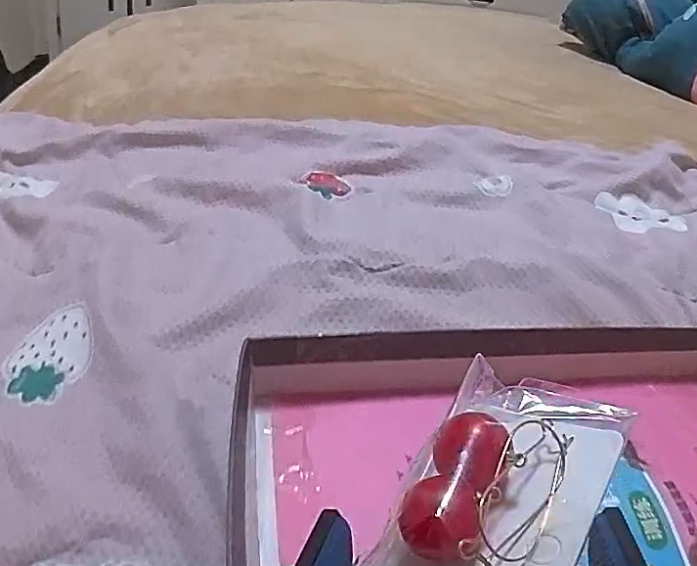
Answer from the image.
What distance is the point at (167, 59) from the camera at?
95.4 centimetres
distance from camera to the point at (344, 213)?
45.4 centimetres
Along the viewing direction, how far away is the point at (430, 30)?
124.1 centimetres
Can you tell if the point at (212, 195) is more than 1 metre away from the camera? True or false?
false
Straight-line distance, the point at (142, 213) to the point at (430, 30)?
98.4 centimetres
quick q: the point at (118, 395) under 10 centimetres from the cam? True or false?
false
